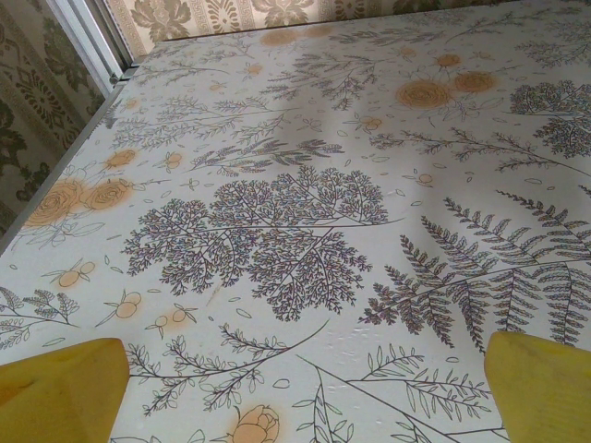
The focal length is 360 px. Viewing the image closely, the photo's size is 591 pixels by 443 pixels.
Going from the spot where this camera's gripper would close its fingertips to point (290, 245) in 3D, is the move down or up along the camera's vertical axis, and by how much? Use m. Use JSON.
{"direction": "up", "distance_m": 0.022}

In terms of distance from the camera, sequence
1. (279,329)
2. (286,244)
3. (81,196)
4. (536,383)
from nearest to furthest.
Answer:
1. (536,383)
2. (279,329)
3. (286,244)
4. (81,196)

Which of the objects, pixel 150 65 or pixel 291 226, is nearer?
pixel 291 226

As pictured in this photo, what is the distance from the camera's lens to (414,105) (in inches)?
10.48

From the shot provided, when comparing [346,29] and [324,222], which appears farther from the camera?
[346,29]

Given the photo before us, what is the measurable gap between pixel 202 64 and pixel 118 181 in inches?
6.71

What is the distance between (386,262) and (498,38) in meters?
0.26

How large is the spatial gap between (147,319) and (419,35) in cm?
33.4

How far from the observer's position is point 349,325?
0.17 metres

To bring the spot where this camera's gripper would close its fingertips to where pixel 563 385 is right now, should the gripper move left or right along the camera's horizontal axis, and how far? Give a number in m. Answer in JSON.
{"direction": "right", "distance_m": 0.048}

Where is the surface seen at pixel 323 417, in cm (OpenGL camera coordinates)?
(1.0, -7.7, -14.1)

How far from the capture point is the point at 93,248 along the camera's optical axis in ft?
0.72

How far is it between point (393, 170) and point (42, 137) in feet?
1.14

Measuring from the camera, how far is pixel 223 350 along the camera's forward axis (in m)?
0.17

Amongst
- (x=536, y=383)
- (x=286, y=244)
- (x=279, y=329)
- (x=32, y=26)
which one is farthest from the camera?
(x=32, y=26)

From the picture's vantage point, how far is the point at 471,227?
7.45 inches

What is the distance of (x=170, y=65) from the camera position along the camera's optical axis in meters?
0.37

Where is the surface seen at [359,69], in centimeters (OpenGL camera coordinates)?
(5.3, 13.3, -31.2)

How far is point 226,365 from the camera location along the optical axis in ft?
0.53

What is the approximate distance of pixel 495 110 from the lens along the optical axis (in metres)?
0.25

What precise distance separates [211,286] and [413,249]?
107mm

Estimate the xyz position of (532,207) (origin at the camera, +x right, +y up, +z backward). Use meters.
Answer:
(0.126, 0.008, -0.192)

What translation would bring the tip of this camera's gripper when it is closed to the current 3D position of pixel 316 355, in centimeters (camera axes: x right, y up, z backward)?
(0.6, -2.4, -6.4)

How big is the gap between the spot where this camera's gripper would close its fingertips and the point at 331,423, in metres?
0.07

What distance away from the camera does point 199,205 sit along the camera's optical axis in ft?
0.75

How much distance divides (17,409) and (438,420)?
0.434ft

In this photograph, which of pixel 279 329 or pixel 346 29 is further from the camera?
pixel 346 29
